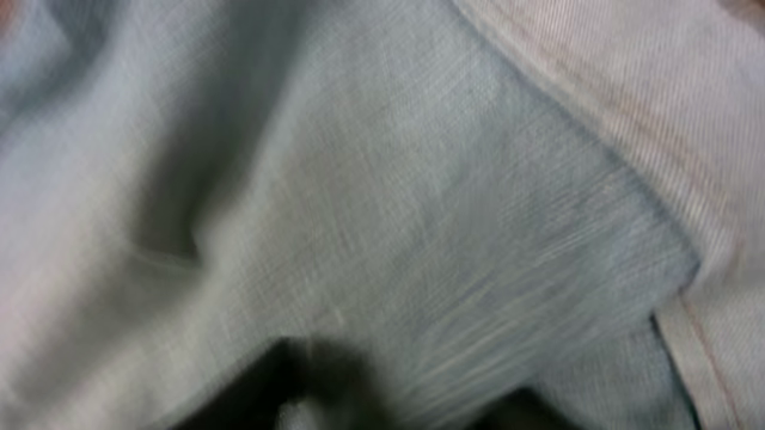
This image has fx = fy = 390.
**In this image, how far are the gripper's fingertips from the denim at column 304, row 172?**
6.3 cm.

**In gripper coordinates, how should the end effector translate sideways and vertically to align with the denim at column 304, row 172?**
Left: 2.5 cm, up: 3.1 cm.

